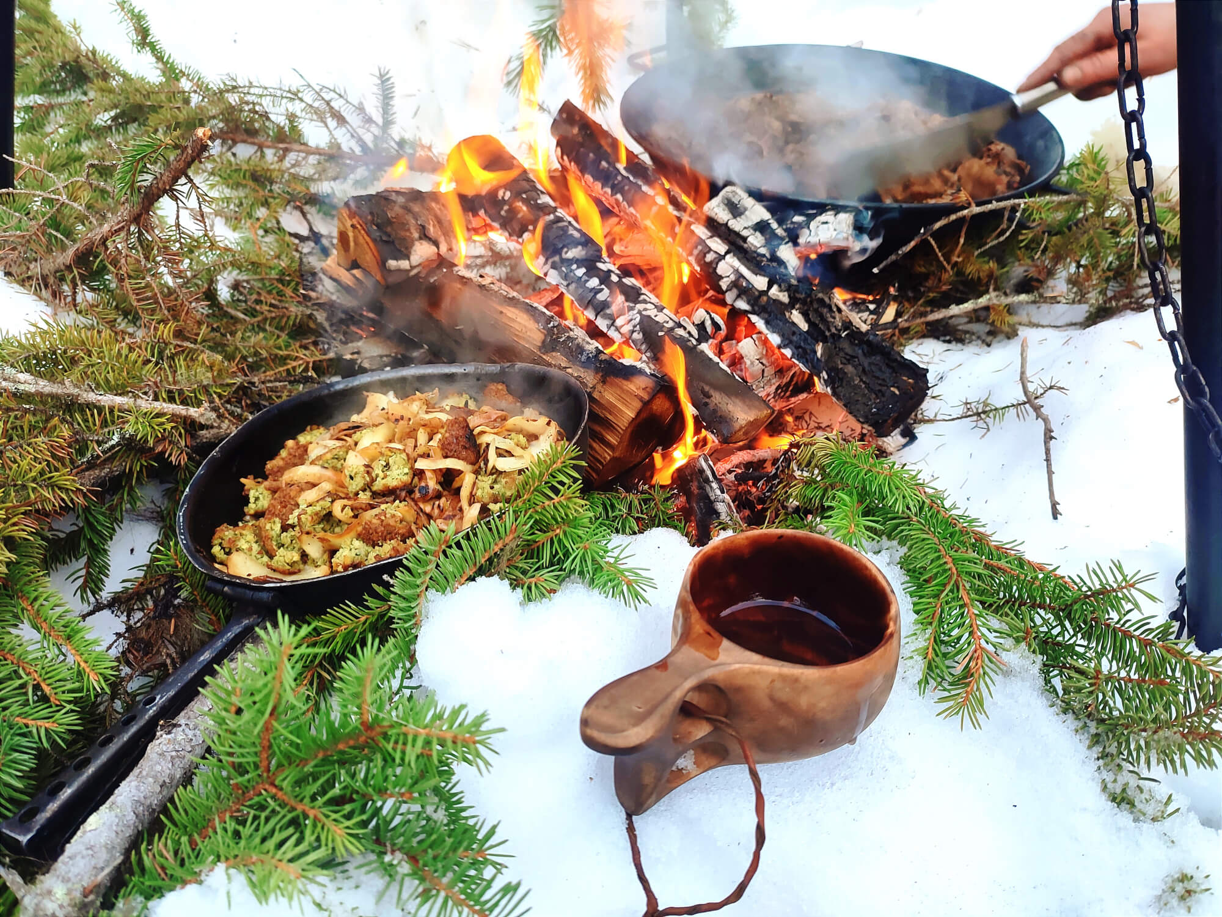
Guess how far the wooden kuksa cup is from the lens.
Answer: 34.1 centimeters.
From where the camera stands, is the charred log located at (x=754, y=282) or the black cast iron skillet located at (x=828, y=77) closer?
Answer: I'd say the charred log.
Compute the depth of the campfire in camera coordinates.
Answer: 65.5 centimeters from the camera.
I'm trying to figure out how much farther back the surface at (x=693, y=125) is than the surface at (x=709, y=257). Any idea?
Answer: Roughly 10.4 centimeters farther from the camera.
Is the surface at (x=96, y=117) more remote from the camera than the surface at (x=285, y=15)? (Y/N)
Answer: N
